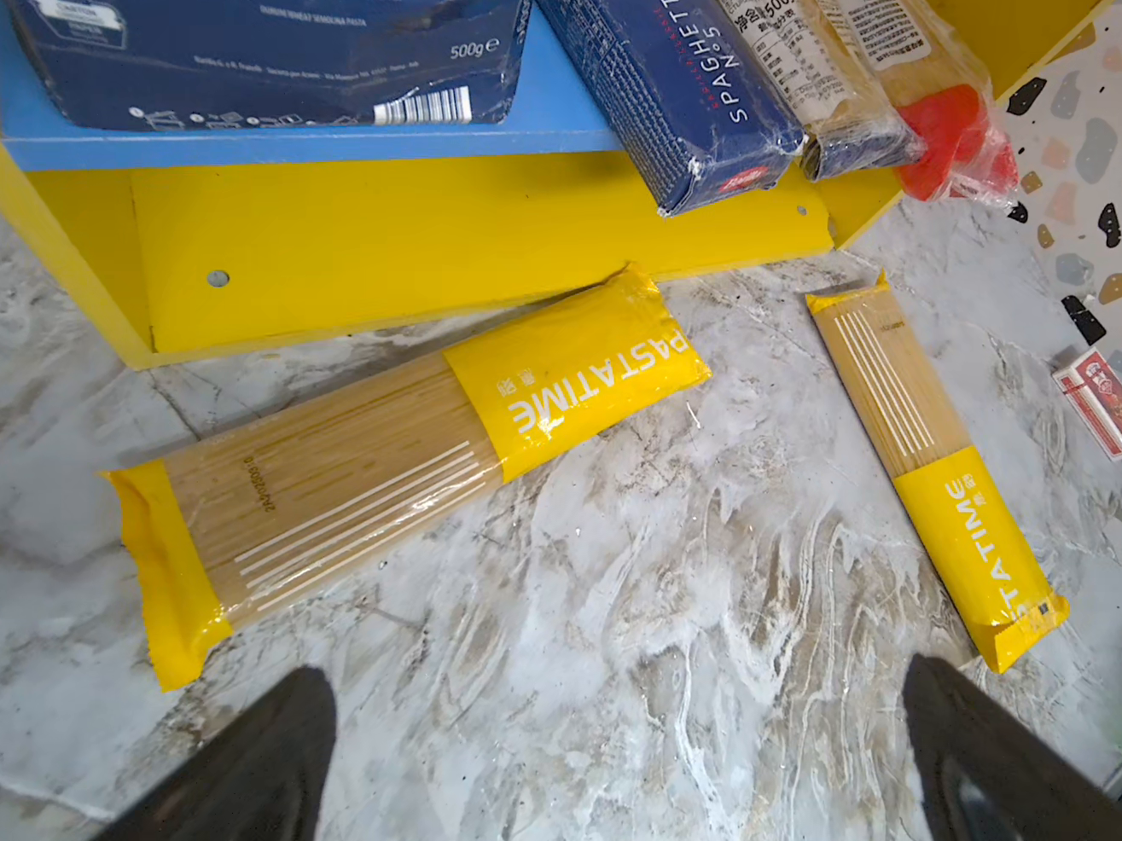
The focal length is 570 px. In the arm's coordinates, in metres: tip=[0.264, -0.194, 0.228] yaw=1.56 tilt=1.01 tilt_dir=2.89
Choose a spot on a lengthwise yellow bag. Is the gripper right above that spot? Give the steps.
Lengthwise yellow bag: pixel (271, 504)
Spot straight below the gripper: (450, 709)
Offset right in the picture ≈ -0.091 m
Offset up in the picture ≈ 0.076 m
Picture right, in the arm's axes = (cos(yaw), sin(yaw)) = (cos(1.56), sin(1.56)) = (0.011, 1.000)
Picture up, in the arm's axes = (-sin(yaw), cos(yaw)) = (-1.000, 0.011)
Move = offset right × picture right + offset up × picture up = -0.091 × (0.011, 1.000) + 0.076 × (-1.000, 0.011) = (-0.077, -0.090) m
Target = tip + move = (0.264, -0.194) + (-0.077, -0.090) = (0.187, -0.284) m
Length of the move = √((-0.077)² + (-0.090)²) = 0.118 m
Lined up (within 0.02 m)? 0.118 ≥ 0.02, so no
